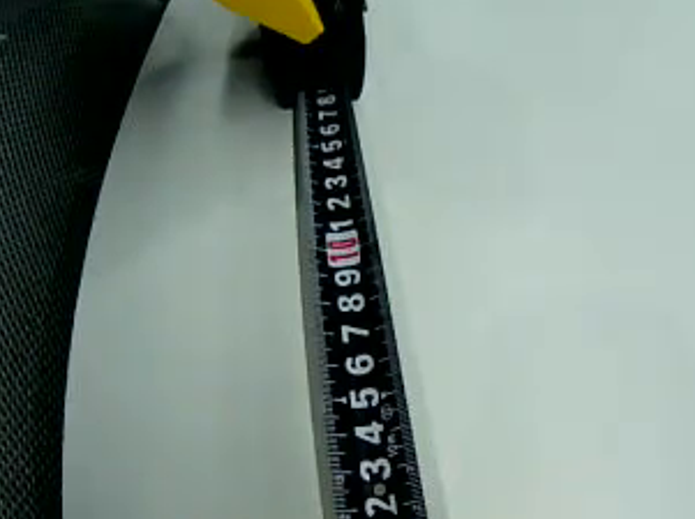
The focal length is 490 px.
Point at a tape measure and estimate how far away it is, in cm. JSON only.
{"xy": [363, 420], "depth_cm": 13.0}
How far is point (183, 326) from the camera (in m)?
0.16
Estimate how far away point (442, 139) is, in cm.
19.1
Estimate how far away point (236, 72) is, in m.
0.22
